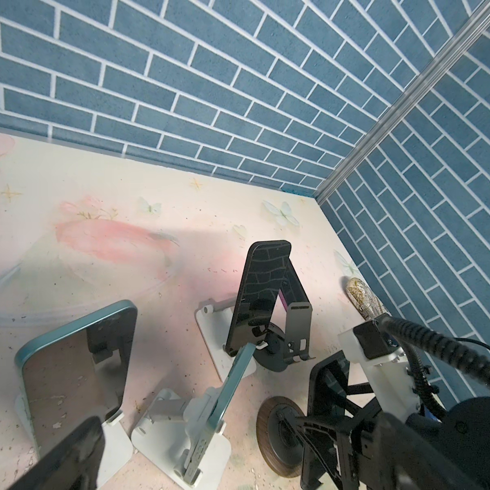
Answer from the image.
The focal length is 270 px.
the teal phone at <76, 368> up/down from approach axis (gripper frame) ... 4.7 centimeters down
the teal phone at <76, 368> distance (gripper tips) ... 13.5 centimeters
